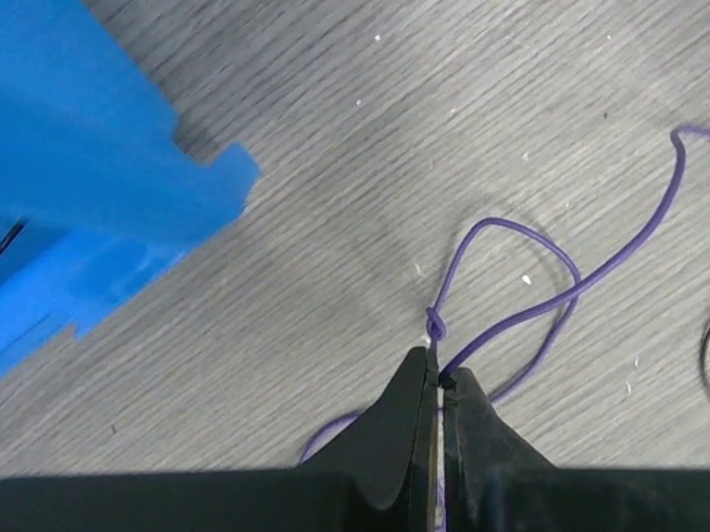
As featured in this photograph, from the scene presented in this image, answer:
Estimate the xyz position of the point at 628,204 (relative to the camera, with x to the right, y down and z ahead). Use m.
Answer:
(0.079, -0.018, 0.175)

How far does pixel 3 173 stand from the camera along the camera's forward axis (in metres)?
0.076

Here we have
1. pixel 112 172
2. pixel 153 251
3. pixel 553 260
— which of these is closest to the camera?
pixel 112 172

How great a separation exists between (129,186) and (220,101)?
7.8 centimetres

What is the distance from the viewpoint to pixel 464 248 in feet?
0.587

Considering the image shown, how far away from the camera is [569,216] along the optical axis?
0.176 metres

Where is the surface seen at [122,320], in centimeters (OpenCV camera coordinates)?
(-6.3, 1.5, 18.7)

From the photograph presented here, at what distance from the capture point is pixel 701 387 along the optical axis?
0.650 feet

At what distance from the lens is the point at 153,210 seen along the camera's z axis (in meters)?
0.102

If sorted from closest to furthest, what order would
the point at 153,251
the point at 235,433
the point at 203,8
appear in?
the point at 153,251, the point at 203,8, the point at 235,433

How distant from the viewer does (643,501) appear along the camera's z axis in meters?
0.031

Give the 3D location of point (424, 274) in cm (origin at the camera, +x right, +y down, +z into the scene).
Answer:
(2.1, 0.3, 18.2)

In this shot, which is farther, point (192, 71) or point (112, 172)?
point (192, 71)

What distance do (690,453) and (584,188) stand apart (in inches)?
4.37

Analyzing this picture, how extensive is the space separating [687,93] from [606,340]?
0.077 metres

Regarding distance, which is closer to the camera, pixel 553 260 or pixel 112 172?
pixel 112 172

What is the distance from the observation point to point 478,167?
171mm

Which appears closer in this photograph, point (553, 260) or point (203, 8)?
point (203, 8)

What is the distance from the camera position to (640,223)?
177mm

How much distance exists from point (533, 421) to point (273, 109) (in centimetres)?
12.5

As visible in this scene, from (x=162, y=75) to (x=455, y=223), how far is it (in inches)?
3.24

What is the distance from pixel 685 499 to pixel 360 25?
14.6 centimetres

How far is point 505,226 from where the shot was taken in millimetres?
176
